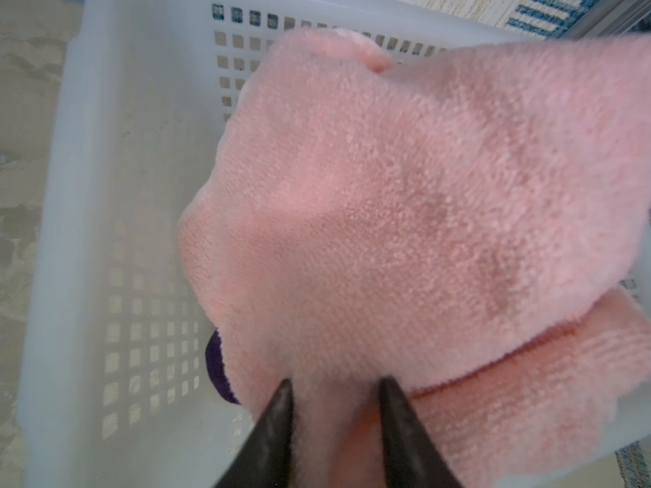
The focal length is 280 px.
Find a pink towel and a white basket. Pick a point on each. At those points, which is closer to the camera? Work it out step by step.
Pink towel: pixel (412, 224), depth ≈ 8.8 cm
White basket: pixel (124, 417), depth ≈ 11.1 cm
Depths: 8.8 < 11.1
Closer to the camera: pink towel
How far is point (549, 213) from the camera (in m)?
0.071
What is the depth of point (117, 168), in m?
0.121
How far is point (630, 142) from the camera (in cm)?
6.8
